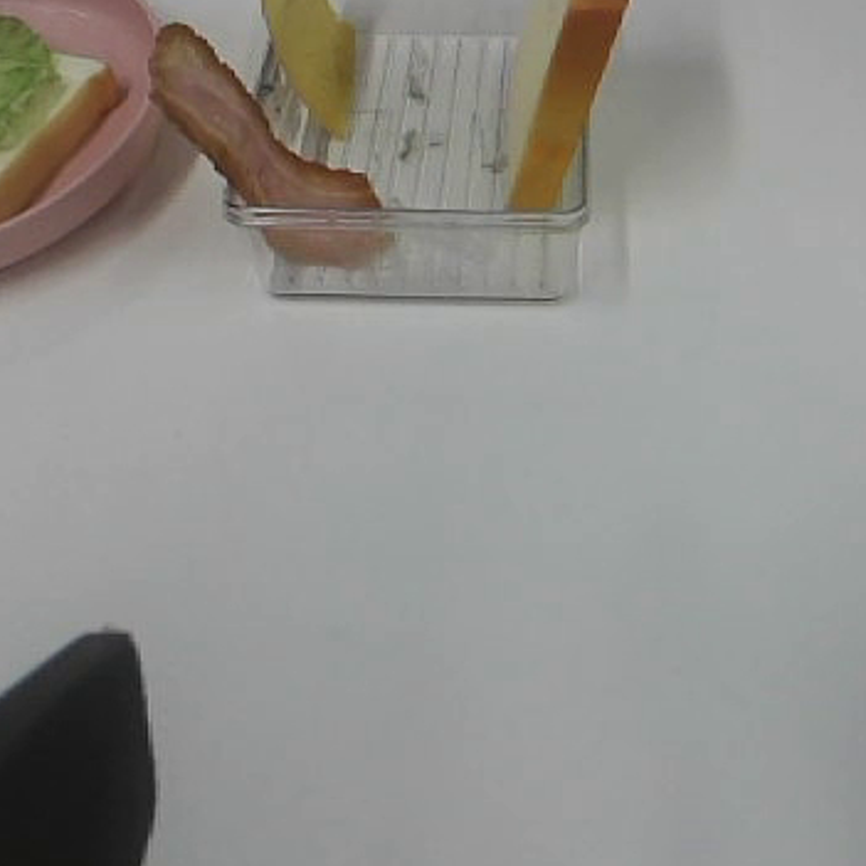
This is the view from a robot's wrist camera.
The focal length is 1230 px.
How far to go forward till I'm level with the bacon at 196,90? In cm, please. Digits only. 34.0
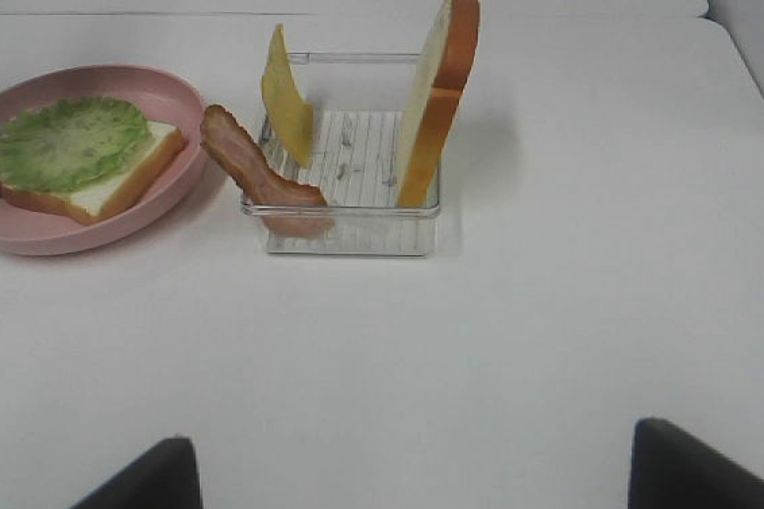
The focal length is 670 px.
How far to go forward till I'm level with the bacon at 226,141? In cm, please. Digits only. 34.0
